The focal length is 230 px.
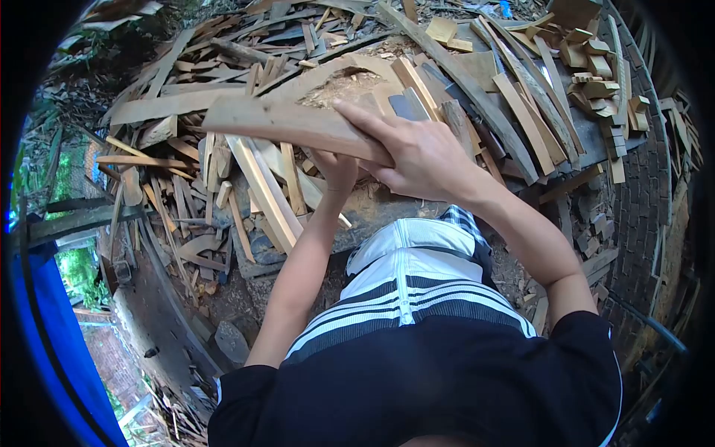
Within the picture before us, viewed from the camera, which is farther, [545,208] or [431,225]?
[545,208]

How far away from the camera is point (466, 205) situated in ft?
0.722

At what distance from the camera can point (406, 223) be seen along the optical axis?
407mm

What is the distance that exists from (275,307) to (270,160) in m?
0.478

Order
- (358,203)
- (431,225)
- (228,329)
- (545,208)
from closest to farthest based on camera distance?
1. (431,225)
2. (358,203)
3. (545,208)
4. (228,329)

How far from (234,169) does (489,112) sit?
854mm

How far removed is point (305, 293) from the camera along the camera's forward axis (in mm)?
316

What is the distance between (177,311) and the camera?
1.448m

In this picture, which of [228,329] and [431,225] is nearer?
[431,225]

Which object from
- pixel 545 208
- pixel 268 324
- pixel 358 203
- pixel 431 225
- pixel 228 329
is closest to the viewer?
pixel 268 324

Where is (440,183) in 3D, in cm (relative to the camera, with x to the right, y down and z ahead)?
(8.0, -4.1, 21.4)

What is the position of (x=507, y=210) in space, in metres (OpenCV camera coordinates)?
(0.158, -0.015, 0.207)

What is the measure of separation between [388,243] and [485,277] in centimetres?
19.5

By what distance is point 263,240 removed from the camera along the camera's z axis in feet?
2.456

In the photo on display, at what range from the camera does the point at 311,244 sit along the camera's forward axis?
32.9 cm

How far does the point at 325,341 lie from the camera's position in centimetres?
17.7

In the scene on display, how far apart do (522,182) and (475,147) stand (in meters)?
0.201

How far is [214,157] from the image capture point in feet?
2.230

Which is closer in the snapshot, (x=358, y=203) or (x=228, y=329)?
(x=358, y=203)

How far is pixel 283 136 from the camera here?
200mm

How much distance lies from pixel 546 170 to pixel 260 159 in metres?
0.860

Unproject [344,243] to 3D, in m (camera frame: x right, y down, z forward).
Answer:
(-0.048, 0.059, 0.713)

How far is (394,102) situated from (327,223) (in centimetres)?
44.2
